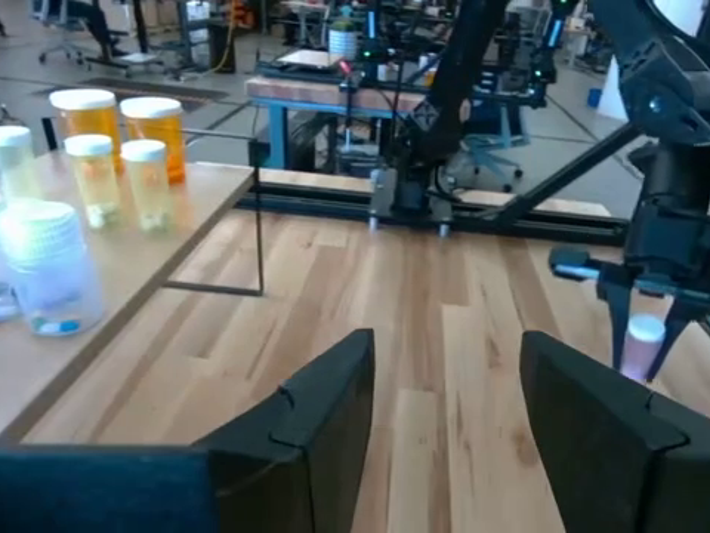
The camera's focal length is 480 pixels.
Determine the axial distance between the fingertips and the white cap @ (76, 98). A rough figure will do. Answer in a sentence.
For the fingertips to be even with the white cap @ (76, 98), the arm must advance 31 centimeters.
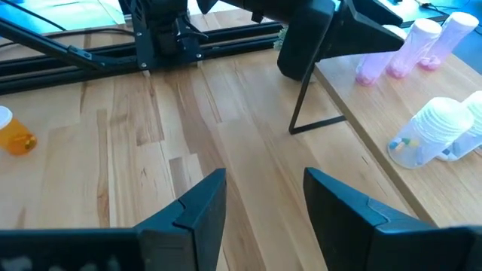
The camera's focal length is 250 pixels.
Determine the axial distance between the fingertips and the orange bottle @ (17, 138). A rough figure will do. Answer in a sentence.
For the fingertips to be even with the orange bottle @ (17, 138), the arm must advance 23 centimeters.
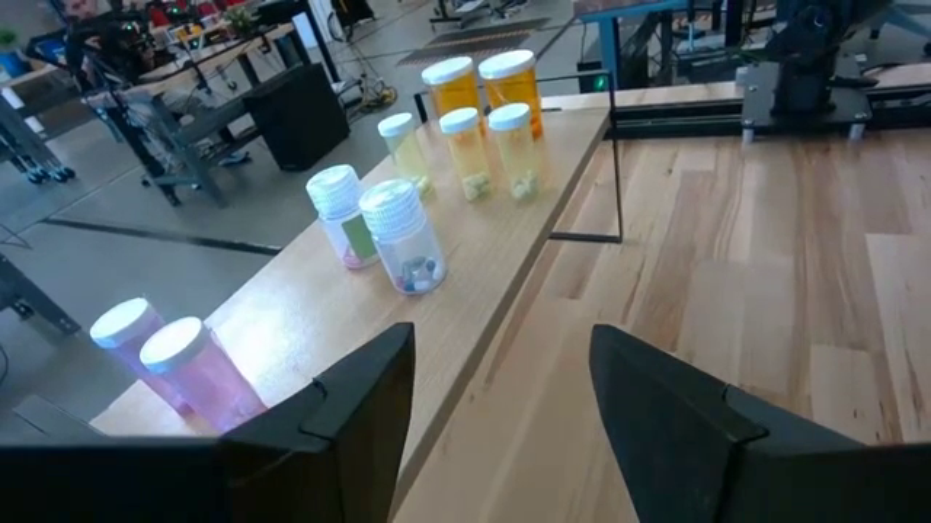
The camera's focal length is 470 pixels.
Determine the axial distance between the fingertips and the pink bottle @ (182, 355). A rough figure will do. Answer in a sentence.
For the fingertips to be even with the pink bottle @ (182, 355), the arm must advance 6 centimeters.
